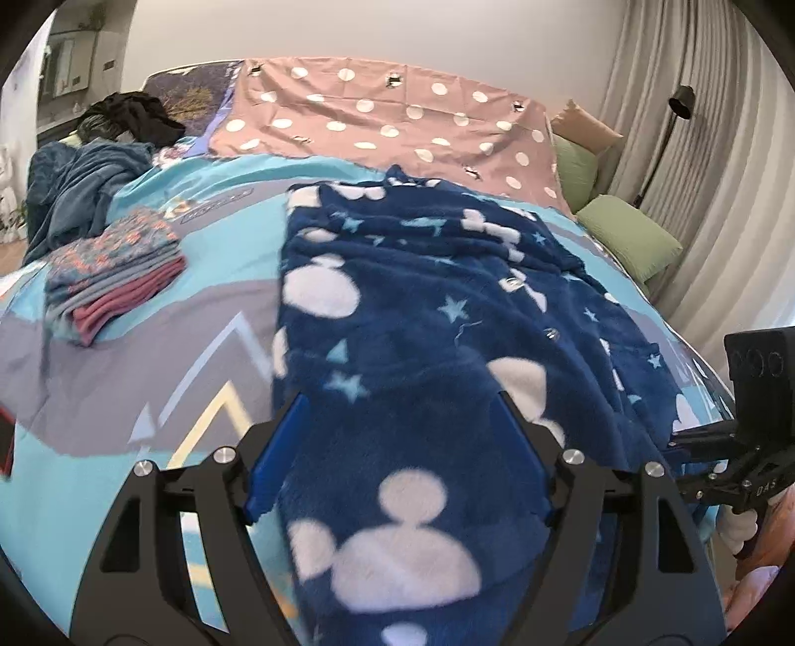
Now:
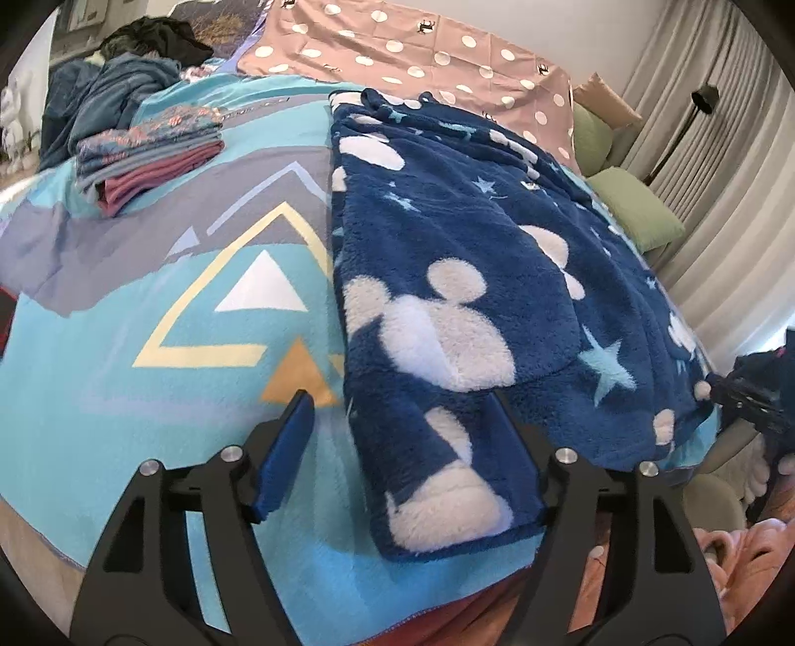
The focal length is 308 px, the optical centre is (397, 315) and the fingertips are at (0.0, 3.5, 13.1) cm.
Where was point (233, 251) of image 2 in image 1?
[183, 457]
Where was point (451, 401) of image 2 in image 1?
[413, 615]
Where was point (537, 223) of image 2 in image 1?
[514, 354]
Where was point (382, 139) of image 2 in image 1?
[336, 262]
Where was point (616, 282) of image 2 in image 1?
[600, 423]
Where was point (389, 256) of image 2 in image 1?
[331, 487]
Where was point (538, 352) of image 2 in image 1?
[507, 557]
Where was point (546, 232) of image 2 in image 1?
[524, 363]
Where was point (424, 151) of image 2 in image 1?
[382, 274]
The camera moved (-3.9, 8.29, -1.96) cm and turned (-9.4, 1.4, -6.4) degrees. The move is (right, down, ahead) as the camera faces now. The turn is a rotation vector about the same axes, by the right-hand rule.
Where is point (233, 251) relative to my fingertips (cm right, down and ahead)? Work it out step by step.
In image 1: (183, 457)
Lens distortion: too large to triangulate
Depth ≈ 16.0 cm
Right of the camera ≈ -9.7 cm
Down from the camera ≈ -3.7 cm
Offset = (right, down, depth) − fingertips = (-9.7, -3.7, 16.0) − (0.0, 3.5, 13.1) = (-9.7, -7.2, 2.9) cm
Between the fingers? no
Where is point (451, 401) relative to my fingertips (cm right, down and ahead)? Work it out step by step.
In image 1: (413, 615)
Lens distortion: too large to triangulate
Depth ≈ 11.6 cm
Right of the camera ≈ 2.1 cm
Down from the camera ≈ 3.4 cm
Offset = (right, down, depth) − fingertips = (2.1, 3.4, 11.6) − (0.0, 3.5, 13.1) = (2.1, -0.1, -1.5) cm
Between the fingers? maybe
